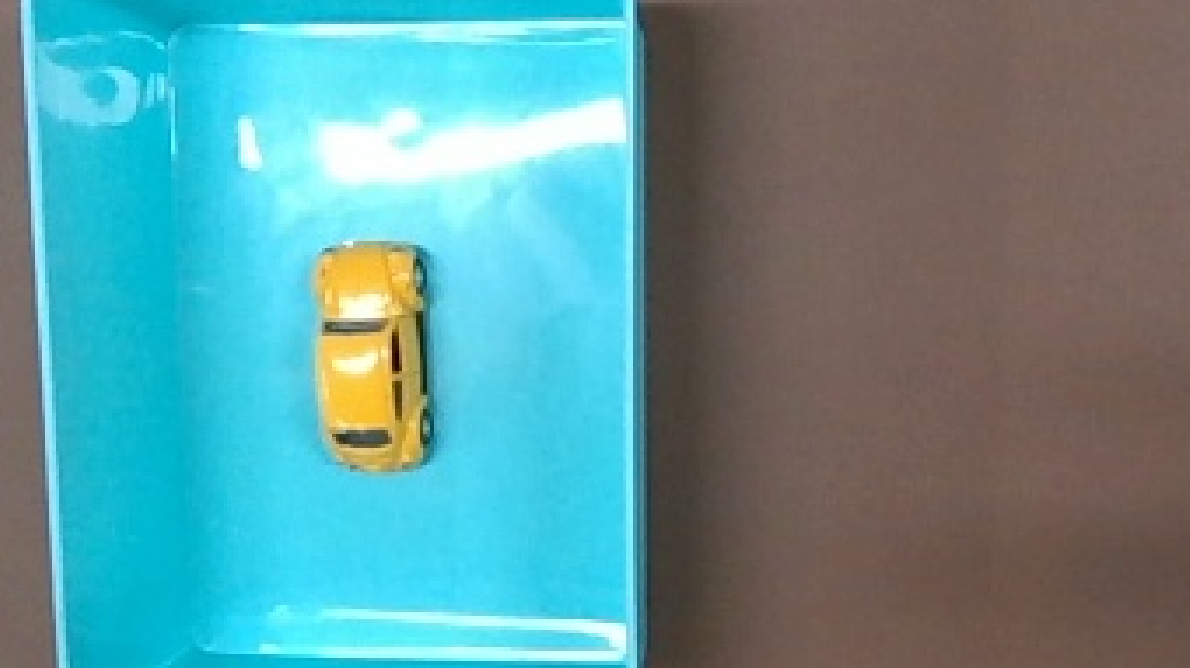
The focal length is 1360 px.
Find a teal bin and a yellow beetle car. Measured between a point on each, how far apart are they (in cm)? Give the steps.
Teal bin: pixel (246, 120), depth: about 62.3 cm
Yellow beetle car: pixel (369, 288), depth: about 60.0 cm
Offset across the image: about 10.1 cm
Depth offset = 62.3 - 60.0 = 2.3 cm
Straight-line distance = sqrt(offset across the image^2 + depth offset^2) = sqrt(10.1^2 + 2.3^2) = 10.4 cm
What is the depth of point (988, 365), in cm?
61.5
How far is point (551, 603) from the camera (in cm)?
64.2
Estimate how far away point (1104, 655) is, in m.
0.629
